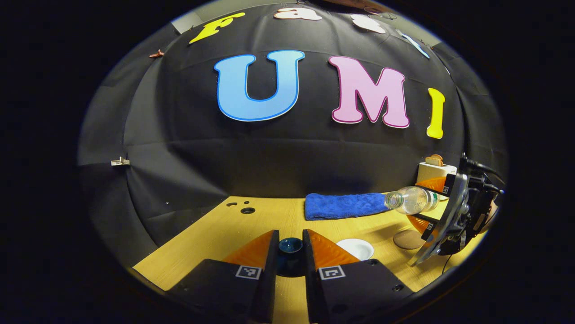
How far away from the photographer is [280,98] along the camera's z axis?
1.360ft

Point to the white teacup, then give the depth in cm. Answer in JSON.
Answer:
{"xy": [355, 248], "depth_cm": 21.8}

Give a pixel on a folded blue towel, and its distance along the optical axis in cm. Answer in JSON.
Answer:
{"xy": [343, 205], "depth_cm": 46.1}

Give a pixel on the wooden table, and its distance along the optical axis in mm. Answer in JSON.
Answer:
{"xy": [215, 234], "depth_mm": 314}

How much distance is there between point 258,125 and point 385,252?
21.33 inches

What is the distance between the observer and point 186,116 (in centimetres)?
42.5

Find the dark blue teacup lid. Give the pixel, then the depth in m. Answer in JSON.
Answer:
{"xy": [290, 250], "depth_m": 0.112}

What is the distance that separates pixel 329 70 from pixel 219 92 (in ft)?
1.278

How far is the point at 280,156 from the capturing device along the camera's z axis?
0.499 metres

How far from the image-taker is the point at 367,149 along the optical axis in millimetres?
466

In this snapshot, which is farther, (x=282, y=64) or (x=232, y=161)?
(x=232, y=161)

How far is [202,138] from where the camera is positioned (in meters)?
0.467

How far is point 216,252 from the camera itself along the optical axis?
9.45 inches

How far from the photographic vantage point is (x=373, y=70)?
357mm

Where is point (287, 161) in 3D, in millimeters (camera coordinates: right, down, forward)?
(-2, -16, 506)

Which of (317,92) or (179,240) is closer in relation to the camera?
(179,240)

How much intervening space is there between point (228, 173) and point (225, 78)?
0.410 m

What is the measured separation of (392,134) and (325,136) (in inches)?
10.91

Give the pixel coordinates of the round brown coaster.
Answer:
[408,239]

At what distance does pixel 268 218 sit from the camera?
0.437m

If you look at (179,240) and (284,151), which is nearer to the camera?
(179,240)

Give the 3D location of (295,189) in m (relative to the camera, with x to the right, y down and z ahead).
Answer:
(0.030, 0.109, 0.561)

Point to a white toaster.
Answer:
(435, 170)
